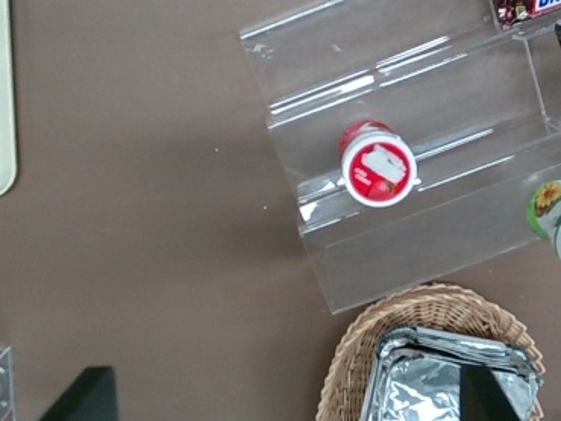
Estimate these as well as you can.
1. How far off is the spot at pixel (496,277) from whoever took this picture in mm? No need to be exact.
Somewhere near 624 mm.
2. For this image, determine the depth of the spot at pixel (490,356). (in mm) No need to be exact.
The camera is 565 mm from the spot at pixel (490,356).
3. Let me know the depth of the spot at pixel (181,249). (in mm) No need to be exact.
635 mm, roughly.
4. Guess how far the spot at pixel (173,355) is from the lens. (in mm) No need to be exact.
The spot at pixel (173,355) sits about 672 mm away.
